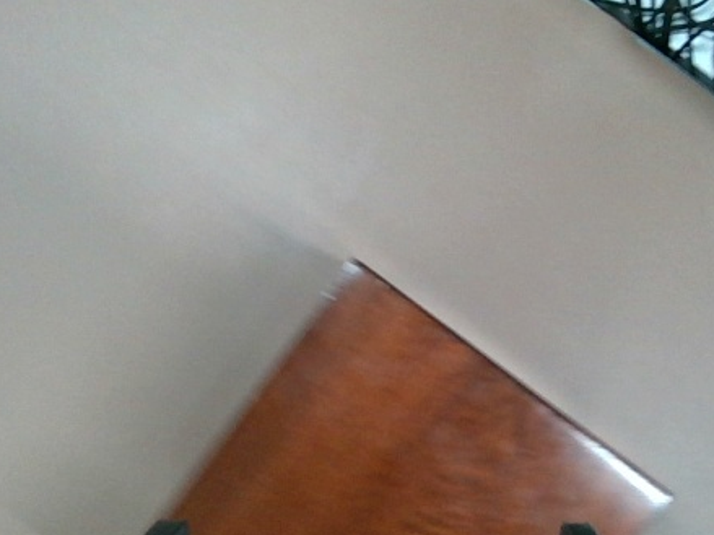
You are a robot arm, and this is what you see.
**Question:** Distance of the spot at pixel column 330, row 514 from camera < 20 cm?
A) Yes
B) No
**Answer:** B)

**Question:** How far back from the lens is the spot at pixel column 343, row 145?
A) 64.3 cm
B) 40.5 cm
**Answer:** A)

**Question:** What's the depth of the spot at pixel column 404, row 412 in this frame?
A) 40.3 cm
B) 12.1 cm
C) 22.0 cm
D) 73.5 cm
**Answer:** A)

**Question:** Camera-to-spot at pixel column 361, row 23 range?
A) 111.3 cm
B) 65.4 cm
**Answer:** B)

